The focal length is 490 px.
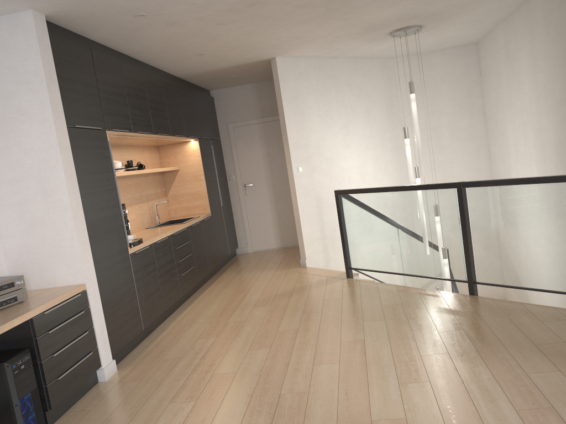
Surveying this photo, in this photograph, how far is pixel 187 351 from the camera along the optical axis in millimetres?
3984

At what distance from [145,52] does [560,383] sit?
4491mm

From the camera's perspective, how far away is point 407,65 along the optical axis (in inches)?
293

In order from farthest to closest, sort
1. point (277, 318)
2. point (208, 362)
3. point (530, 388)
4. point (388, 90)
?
point (388, 90) > point (277, 318) > point (208, 362) > point (530, 388)

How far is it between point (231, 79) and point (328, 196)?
2275 mm

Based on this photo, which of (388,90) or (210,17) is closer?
(210,17)

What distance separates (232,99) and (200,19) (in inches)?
146

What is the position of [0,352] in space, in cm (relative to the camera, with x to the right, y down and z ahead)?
(-172, 85, 297)

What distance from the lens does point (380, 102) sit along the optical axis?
727 centimetres

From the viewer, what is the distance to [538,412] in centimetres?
241

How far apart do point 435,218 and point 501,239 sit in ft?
2.08

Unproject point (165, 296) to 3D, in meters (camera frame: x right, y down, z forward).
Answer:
(-1.18, 0.86, 4.94)

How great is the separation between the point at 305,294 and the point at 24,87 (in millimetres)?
3173

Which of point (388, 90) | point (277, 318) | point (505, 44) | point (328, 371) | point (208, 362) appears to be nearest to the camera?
point (328, 371)

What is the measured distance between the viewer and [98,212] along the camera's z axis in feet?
12.7

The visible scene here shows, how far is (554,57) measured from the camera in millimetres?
4771

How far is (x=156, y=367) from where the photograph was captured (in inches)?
147

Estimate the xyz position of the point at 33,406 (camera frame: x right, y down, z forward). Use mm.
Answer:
(-1482, 1156, 2918)

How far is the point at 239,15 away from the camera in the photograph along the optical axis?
421 cm

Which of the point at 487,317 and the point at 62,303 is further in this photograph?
the point at 487,317

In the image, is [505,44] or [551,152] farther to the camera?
[505,44]

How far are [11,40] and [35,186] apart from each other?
1.03 metres

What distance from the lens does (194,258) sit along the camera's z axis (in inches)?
234
